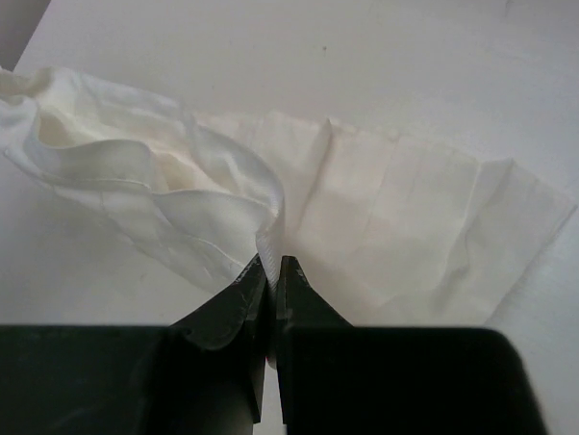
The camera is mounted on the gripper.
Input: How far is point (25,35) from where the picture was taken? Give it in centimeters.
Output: 70.5 cm
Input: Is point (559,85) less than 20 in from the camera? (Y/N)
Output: Y
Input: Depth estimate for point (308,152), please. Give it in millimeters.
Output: 380 mm
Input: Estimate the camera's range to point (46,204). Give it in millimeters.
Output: 550 mm
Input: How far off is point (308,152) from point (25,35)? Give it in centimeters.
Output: 66.6 cm
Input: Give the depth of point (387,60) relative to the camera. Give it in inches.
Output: 15.0 in
